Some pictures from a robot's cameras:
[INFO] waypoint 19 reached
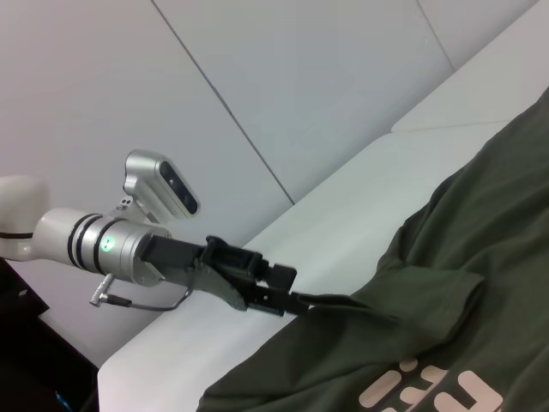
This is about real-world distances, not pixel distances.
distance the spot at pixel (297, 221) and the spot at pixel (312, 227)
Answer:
The distance is about 0.060 meters.
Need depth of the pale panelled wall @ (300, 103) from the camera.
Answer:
0.864 meters.
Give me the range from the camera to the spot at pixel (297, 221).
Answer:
Maybe 0.777 meters.
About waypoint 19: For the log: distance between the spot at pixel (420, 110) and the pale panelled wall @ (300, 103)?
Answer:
I'd say 0.199 meters.
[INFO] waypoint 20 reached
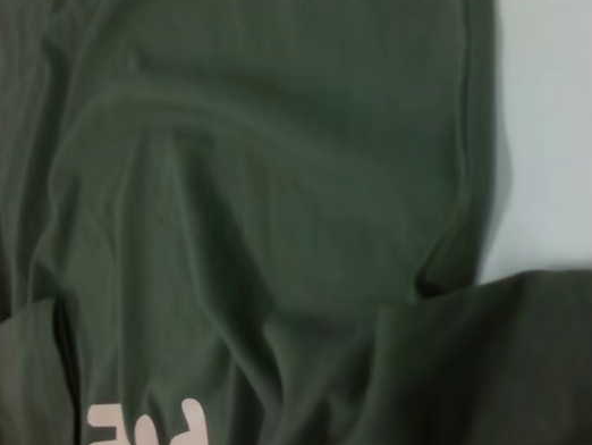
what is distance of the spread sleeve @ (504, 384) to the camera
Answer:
Around 0.206 meters.
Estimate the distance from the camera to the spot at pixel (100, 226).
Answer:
It's 0.411 meters away.
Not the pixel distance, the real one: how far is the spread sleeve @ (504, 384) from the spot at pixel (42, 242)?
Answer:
approx 0.343 meters
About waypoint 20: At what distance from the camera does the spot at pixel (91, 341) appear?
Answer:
Depth: 0.404 meters.
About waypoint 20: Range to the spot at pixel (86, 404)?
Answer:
Roughly 0.396 meters.
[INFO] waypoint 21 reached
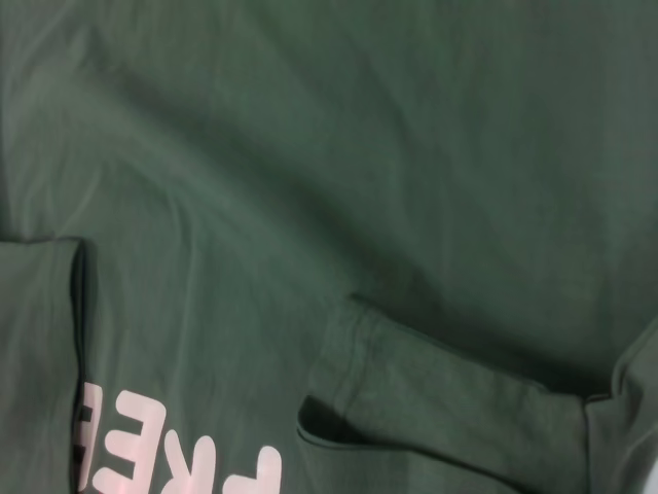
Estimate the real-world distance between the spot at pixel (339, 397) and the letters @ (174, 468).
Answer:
The distance is about 0.097 meters.
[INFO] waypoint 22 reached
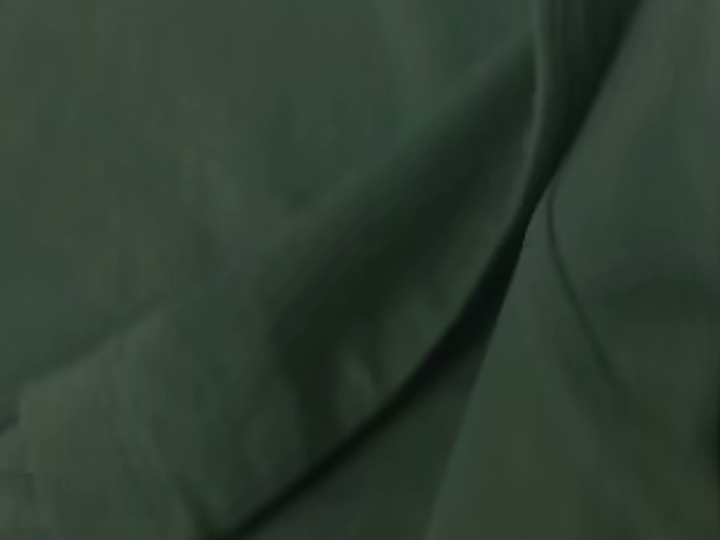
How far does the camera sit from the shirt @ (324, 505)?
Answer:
Roughly 0.291 meters from the viewpoint.
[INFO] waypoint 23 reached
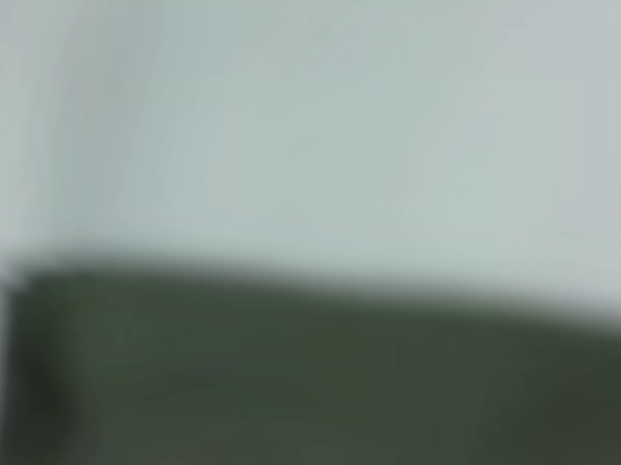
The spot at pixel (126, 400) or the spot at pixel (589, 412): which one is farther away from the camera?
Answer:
The spot at pixel (126, 400) is deeper.
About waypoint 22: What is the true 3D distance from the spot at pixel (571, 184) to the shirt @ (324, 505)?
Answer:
They're about 0.082 meters apart.
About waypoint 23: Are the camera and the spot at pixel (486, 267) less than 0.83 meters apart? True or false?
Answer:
True
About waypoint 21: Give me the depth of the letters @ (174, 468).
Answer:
The camera is 0.288 meters from the letters @ (174, 468).
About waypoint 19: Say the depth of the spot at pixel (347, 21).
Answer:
0.875 meters from the camera.
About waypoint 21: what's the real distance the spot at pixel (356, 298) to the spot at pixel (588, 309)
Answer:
About 0.087 meters, straight-line.
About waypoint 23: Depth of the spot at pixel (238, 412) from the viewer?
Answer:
0.449 meters.
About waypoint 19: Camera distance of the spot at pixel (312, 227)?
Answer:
0.720 meters.
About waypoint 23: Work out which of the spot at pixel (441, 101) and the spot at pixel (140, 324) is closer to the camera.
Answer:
It's the spot at pixel (441, 101).
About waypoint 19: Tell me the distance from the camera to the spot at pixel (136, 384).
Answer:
Maybe 0.629 meters.
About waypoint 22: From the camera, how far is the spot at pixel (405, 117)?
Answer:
About 0.333 meters from the camera.
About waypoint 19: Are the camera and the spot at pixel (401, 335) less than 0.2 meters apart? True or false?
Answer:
False
